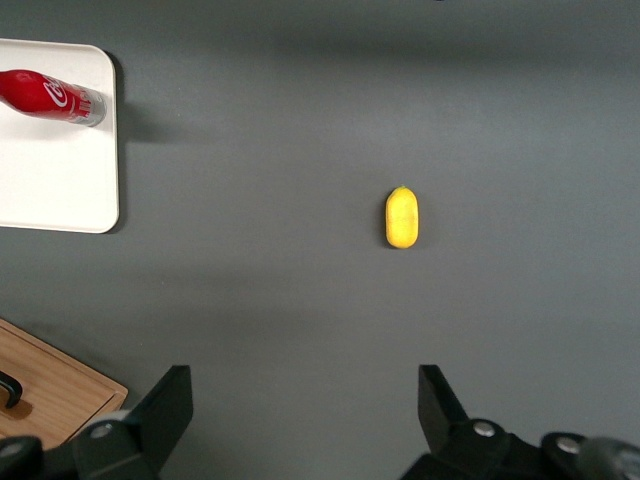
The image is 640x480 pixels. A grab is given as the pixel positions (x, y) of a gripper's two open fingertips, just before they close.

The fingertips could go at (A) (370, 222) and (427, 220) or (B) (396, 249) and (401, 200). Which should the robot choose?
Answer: A

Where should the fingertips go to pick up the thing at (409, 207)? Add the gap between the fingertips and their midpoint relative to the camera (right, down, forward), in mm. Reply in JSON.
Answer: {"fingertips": [[377, 217], [420, 215]], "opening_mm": 63, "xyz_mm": [108, -35, 557]}

